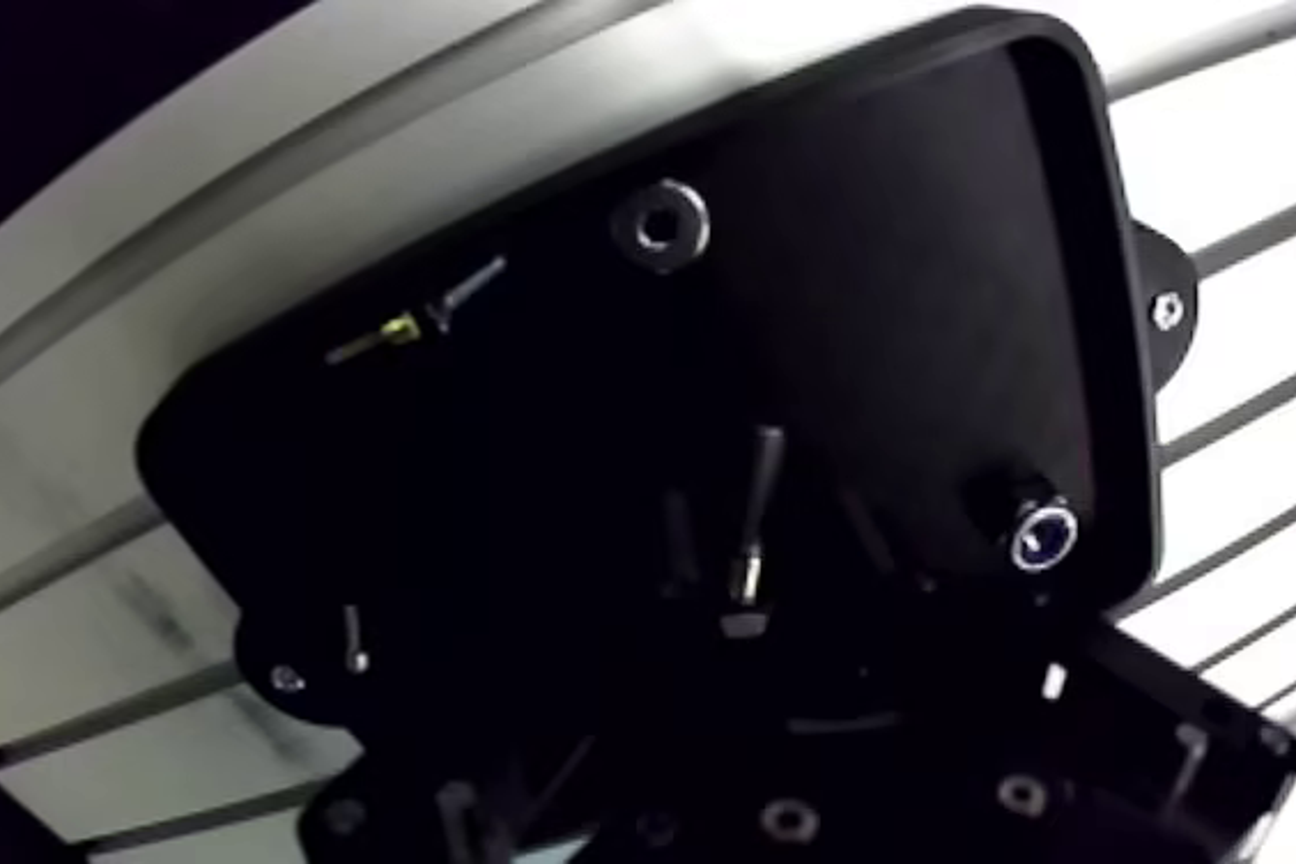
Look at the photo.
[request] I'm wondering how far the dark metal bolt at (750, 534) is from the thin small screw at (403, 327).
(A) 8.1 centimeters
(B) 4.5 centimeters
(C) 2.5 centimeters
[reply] (A)
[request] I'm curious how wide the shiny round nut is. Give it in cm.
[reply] 1.7 centimeters
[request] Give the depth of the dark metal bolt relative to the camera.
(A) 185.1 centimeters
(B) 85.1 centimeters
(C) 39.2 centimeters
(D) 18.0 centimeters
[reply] (D)
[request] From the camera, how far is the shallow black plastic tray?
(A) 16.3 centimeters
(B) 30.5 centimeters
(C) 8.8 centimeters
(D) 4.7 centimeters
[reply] (A)
